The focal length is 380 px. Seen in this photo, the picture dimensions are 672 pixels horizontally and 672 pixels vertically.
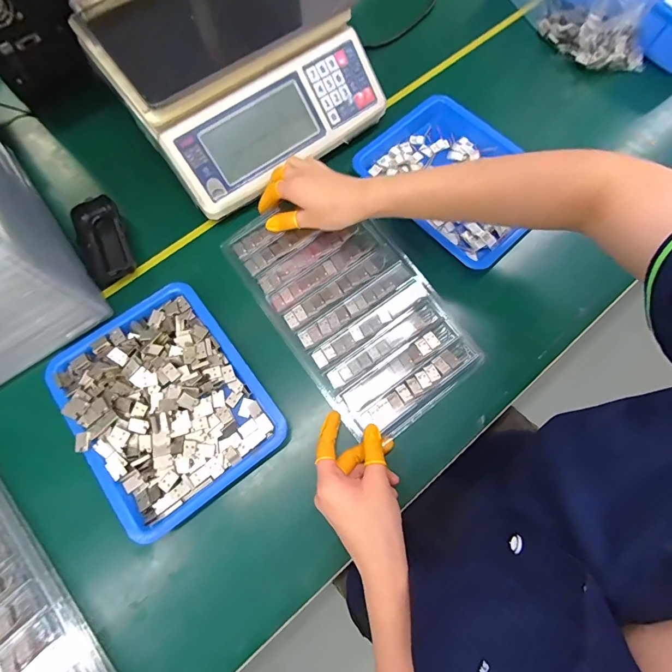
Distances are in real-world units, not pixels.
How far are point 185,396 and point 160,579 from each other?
17.1 cm

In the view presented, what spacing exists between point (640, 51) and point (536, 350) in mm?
472

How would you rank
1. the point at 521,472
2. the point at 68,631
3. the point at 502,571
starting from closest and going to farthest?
the point at 502,571
the point at 521,472
the point at 68,631

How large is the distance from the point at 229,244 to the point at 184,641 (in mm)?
403

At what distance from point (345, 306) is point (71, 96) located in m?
0.487

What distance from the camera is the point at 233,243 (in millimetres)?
458

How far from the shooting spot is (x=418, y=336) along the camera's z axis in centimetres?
42.0

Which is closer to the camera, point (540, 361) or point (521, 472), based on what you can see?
point (521, 472)

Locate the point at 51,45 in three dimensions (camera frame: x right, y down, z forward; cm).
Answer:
(-36.4, -37.2, 48.3)

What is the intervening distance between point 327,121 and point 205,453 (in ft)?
1.349

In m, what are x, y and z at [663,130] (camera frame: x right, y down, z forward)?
(0.457, -0.287, 0.527)

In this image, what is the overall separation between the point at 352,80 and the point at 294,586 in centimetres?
56.9

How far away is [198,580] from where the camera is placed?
0.358 meters

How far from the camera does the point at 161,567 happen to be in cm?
35.9

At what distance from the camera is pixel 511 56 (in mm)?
550

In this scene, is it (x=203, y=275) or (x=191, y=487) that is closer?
(x=191, y=487)

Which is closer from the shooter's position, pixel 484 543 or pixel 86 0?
pixel 484 543

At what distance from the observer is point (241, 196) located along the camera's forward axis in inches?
17.75

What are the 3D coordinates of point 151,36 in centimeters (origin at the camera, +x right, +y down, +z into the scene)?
(-26.1, -42.6, 53.6)

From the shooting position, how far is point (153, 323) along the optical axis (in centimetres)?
40.9

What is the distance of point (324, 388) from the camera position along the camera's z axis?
407 mm

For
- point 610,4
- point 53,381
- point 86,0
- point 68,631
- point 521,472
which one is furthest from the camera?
point 610,4

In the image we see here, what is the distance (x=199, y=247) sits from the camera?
18.15 inches
